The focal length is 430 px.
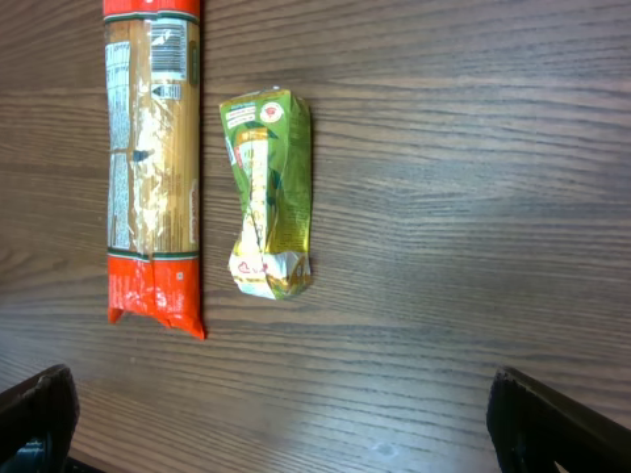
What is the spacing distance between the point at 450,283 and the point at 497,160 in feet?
0.270

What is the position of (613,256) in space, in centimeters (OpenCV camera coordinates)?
(17.0, 1.2, 25.7)

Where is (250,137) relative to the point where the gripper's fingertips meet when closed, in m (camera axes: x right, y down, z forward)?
(-0.034, -0.099, 0.180)

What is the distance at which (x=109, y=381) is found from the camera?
0.391 m

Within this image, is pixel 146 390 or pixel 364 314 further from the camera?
pixel 146 390

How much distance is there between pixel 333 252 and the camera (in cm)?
31.1

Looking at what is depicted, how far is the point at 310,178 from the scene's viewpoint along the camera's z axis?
309 mm

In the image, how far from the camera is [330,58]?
300 millimetres

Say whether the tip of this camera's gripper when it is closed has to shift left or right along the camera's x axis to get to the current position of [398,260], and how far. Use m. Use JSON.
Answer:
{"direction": "right", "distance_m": 0.064}

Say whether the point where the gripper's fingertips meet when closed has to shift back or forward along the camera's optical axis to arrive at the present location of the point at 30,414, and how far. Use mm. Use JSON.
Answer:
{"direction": "back", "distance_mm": 20}

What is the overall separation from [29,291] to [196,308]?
0.218 metres

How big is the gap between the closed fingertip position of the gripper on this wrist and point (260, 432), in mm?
278

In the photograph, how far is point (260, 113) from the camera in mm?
274

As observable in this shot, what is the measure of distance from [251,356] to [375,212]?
0.496 feet

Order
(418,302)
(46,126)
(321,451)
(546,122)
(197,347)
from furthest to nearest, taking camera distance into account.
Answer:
1. (46,126)
2. (197,347)
3. (321,451)
4. (418,302)
5. (546,122)

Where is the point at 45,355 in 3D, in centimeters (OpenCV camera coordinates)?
(-28.0, 12.4, 41.8)

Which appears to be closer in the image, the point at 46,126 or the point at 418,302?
the point at 418,302

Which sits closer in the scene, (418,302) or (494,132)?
(494,132)

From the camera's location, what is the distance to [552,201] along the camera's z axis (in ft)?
0.868

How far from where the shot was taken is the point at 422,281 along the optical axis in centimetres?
29.2

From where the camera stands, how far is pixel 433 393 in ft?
0.970

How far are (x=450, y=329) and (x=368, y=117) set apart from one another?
0.152 meters

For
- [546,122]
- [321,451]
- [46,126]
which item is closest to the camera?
[546,122]

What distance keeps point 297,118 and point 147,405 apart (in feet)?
0.948

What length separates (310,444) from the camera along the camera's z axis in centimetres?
32.7

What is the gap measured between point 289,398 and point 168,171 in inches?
7.79

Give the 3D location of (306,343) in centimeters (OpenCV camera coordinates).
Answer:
(-0.7, 8.1, 32.3)
